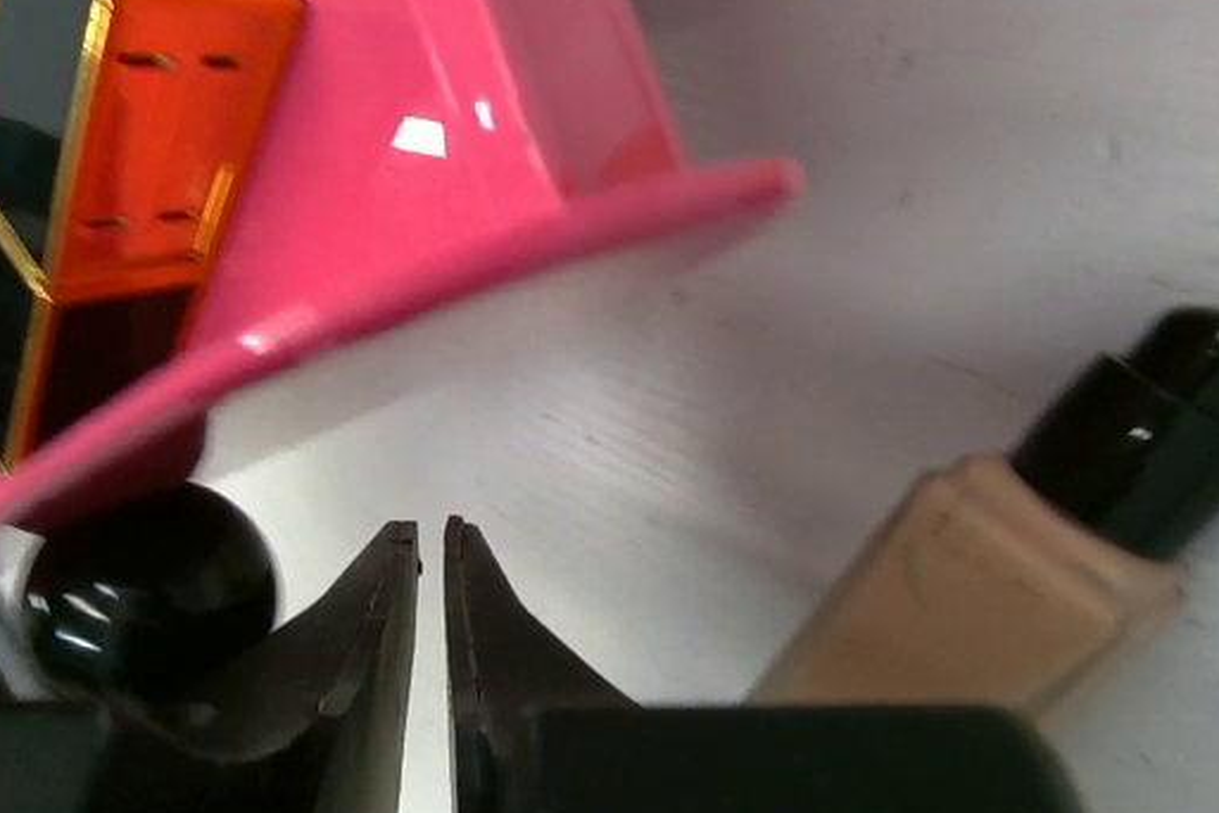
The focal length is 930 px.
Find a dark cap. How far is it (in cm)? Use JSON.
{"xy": [1127, 450], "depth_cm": 11.6}
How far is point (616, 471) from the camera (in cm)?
20.6
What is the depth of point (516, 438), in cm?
22.9
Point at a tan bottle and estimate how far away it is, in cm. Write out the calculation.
Pixel: (1022, 566)
Edge pixels: (960, 461), (1101, 670)
Apparent size = sqrt((1101 - 960)^2 + (670 - 461)^2) = 252 px
Real size: about 3.1 cm
Distance from the camera = focal length * real size / apparent size = 930 * 3.1 / 252 = 11.4 cm
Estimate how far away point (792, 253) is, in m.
0.174
